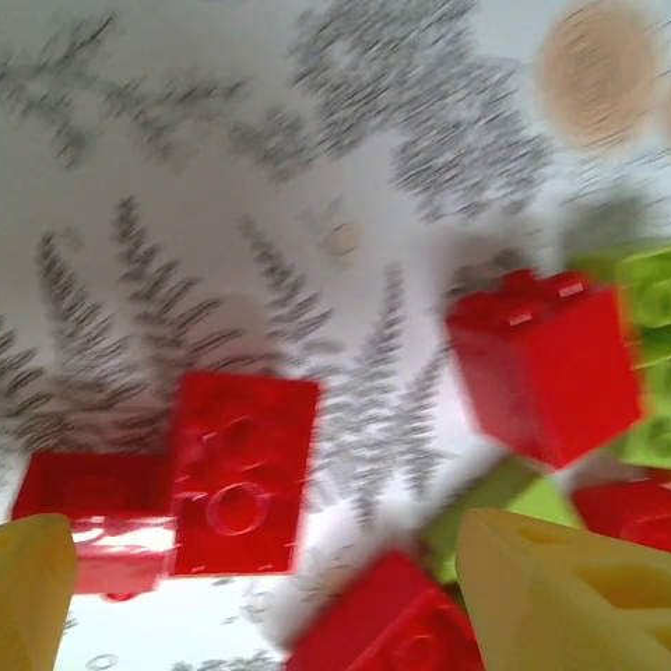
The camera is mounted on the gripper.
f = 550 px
**To centre the green brick @ (512, 488) in a zoomed-in view, which direction should the view window pan, right or left?
A. right
B. left**
A

**If the red plastic brick @ (242, 427) is towed to the left on screen, is it being pulled toward the red lego @ (537, 343)?
A. yes
B. no**
B

**With a barrier placed midway between the red lego @ (537, 343) and the red plastic brick @ (242, 427), which side of it in the image, right or left, would the arm reach to grab the red plastic brick @ (242, 427)?
A. right
B. left**
B

**Which side of centre, right or left, is the only one the green brick @ (512, 488) is present in?
A. left
B. right**
B

